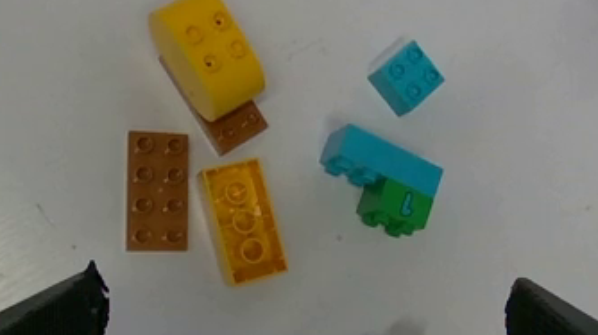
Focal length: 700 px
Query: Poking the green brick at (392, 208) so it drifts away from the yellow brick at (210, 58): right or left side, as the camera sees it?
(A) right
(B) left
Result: B
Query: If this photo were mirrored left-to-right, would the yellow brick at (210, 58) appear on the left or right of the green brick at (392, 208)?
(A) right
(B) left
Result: A
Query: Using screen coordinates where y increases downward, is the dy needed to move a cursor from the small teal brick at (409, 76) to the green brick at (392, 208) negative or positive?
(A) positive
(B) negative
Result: A
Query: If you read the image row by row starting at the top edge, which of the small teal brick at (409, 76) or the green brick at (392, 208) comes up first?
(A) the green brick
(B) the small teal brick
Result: B
